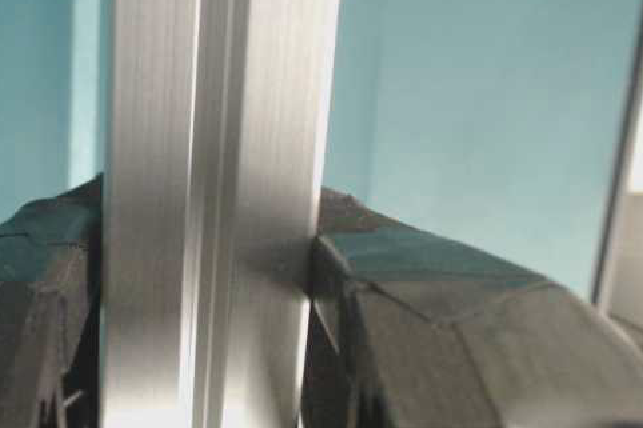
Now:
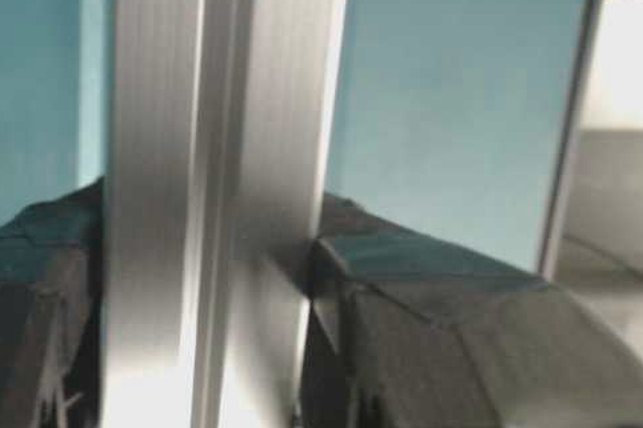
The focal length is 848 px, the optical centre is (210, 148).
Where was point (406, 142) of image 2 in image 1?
[437, 206]
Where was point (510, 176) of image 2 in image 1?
[552, 244]
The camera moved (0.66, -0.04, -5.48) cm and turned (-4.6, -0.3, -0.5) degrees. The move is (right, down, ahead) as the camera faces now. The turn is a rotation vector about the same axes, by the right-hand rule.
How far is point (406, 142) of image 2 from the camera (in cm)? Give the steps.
Same point in image 1: (437, 206)
Lens distortion: small
Without the rotation = (437, 206) rotated by (4.6, 0.3, 0.5) degrees = (441, 140)
Shift in x = 441 - 406 = 35 px
Pixels from centre = 441 - 210 = 231 px
Depth = (focal length * move right - pixels from centre * move ahead) / shift = (848 * 0.66 - 231 * (-5.48)) / 35 = (559.68 - (-1265.88)) / 35 = 1825.56 / 35 = 52.2 cm
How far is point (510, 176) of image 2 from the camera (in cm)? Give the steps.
Same point in image 1: (552, 244)
Lens distortion: small
Without the rotation = (552, 244) rotated by (4.6, 0.3, 0.5) degrees = (555, 179)
Shift in x = 555 - 510 = 45 px
Pixels from centre = 555 - 210 = 345 px
Depth = (focal length * move right - pixels from centre * move ahead) / shift = (848 * 0.66 - 345 * (-5.48)) / 45 = (559.68 - (-1890.6)) / 45 = 2450.28 / 45 = 54.5 cm
